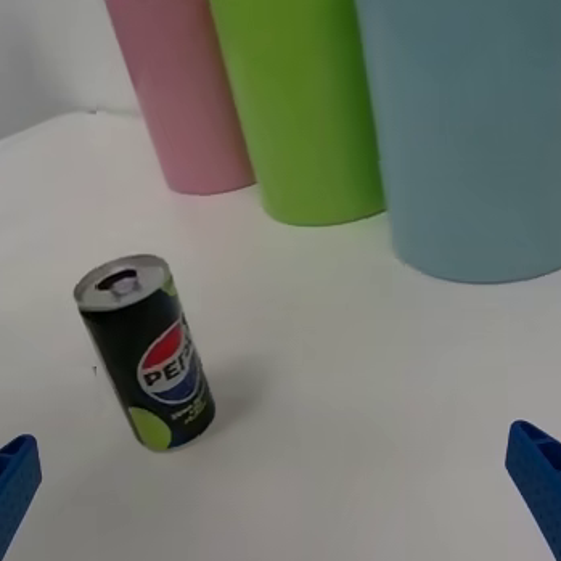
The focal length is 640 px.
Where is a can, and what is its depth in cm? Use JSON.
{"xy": [139, 322], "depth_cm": 32.1}
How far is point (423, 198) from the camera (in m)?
0.430
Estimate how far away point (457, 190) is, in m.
0.410
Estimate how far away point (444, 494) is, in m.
0.301
